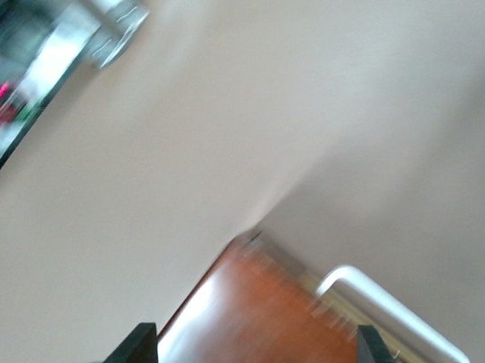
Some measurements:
> whats the distance gripper tips -> the white U-shaped bar handle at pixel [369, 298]
24.3cm
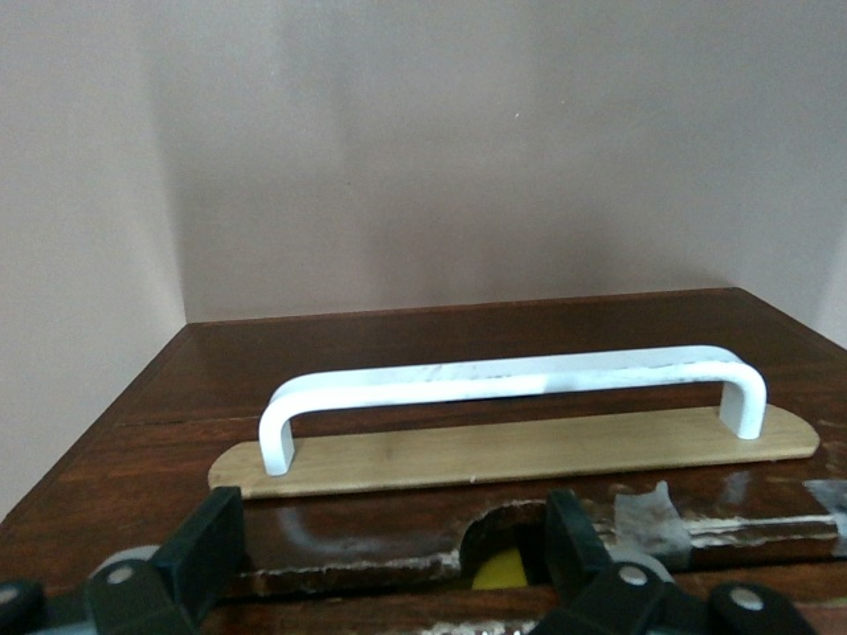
> whats the distance gripper tips -> the white U-shaped bar handle
10.5cm
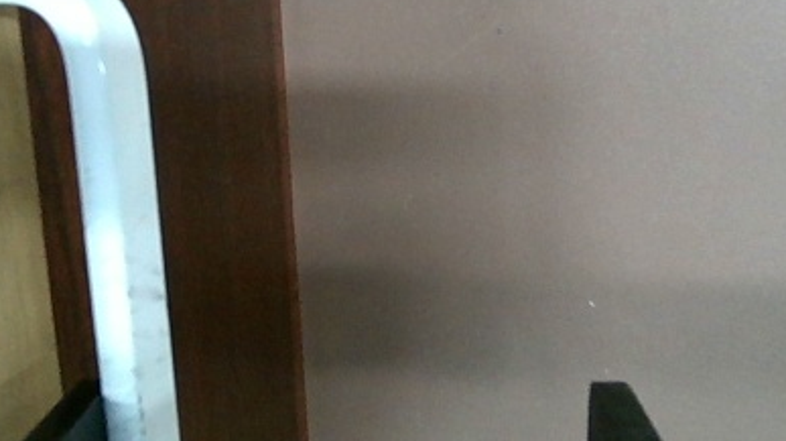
> whats the distance gripper tips -> the white U-shaped bar handle
9.9cm
